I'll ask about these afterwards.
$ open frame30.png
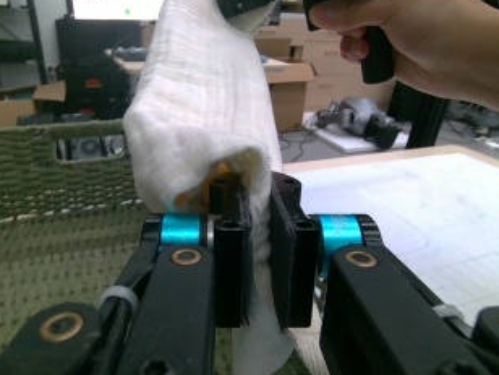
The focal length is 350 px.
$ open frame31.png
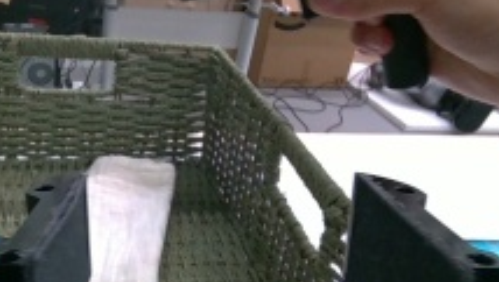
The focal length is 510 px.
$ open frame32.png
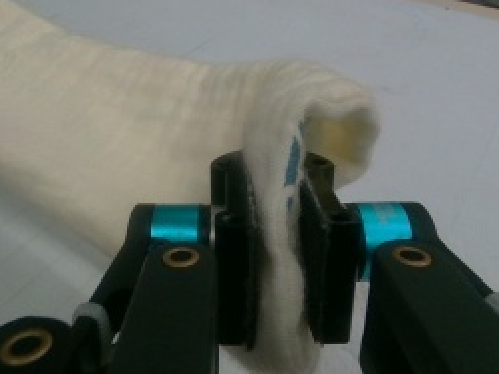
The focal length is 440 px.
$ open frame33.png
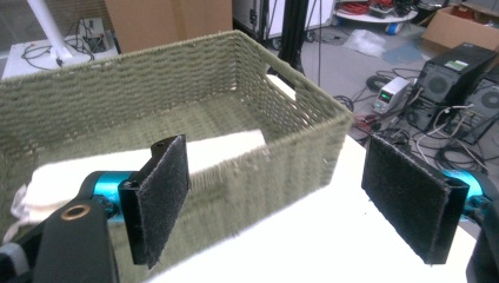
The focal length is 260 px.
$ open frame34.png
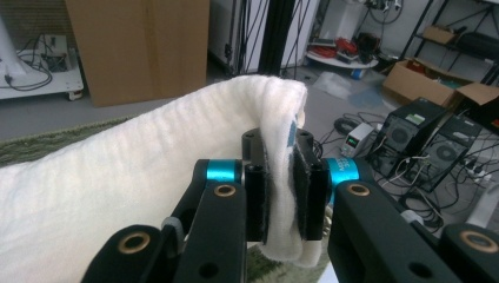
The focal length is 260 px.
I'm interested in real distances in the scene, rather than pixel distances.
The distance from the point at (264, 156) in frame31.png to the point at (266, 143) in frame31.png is 11 mm.
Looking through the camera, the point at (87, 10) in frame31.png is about 2714 mm away.
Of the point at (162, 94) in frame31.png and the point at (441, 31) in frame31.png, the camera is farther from the point at (162, 94) in frame31.png.
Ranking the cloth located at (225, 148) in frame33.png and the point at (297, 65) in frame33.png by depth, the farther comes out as the point at (297, 65) in frame33.png.
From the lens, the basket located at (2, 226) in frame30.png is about 387 mm away.
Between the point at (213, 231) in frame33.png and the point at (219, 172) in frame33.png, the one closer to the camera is the point at (219, 172) in frame33.png.
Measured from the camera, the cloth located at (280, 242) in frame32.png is 86 mm away.
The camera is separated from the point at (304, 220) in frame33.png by 313 mm.
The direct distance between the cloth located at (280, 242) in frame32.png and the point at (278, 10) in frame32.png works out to 331 mm.
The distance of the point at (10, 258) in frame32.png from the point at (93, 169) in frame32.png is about 83 mm.
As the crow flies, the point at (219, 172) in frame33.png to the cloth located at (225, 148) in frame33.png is 138 mm.
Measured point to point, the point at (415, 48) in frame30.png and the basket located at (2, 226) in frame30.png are 449 mm apart.
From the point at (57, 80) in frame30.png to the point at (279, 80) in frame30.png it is 1725 mm.
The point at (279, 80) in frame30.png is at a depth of 2540 mm.
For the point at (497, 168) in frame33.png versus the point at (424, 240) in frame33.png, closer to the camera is the point at (424, 240) in frame33.png.
